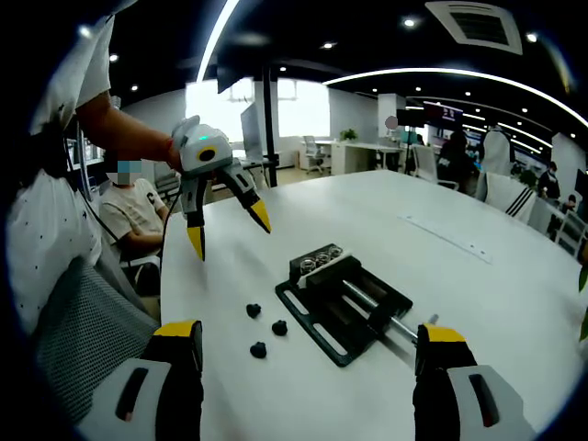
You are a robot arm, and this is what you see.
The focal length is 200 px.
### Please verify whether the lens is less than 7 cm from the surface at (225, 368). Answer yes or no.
no

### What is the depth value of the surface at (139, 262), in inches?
It's roughly 24.5 in from the lens.

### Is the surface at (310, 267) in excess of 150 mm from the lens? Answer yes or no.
yes

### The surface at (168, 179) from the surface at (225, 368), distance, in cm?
The distance is about 356.3 cm.

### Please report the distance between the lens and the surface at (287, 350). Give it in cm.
Close to 19.5 cm.

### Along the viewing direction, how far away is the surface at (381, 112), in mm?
It's 4523 mm away.

